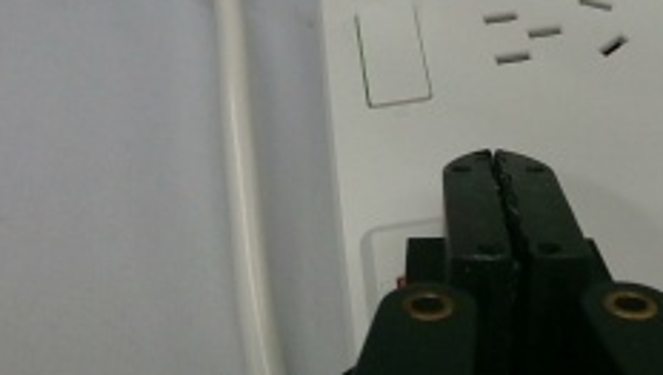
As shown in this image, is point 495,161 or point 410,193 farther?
point 410,193

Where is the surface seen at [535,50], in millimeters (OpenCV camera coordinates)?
(46, -31, 132)

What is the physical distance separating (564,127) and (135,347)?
0.101 m

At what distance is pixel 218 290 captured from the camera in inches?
5.67

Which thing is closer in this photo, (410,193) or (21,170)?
(410,193)

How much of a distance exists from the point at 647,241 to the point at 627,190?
1.1 centimetres

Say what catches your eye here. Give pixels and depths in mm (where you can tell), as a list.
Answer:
- power strip [632,135]: 117 mm
- cord [232,135]

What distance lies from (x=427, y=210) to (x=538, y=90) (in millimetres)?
39

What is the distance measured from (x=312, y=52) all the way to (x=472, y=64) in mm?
59

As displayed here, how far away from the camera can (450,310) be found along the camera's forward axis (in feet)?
0.224

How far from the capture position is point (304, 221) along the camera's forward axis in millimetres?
150

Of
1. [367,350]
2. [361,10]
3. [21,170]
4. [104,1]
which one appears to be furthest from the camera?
[104,1]

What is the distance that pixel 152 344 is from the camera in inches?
5.51

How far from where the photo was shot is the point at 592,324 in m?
0.062

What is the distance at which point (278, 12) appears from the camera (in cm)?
19.0

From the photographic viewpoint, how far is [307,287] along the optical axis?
0.141 metres

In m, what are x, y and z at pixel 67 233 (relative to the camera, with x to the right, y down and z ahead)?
(-0.061, 0.011, 0.159)

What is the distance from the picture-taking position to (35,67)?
0.192 meters
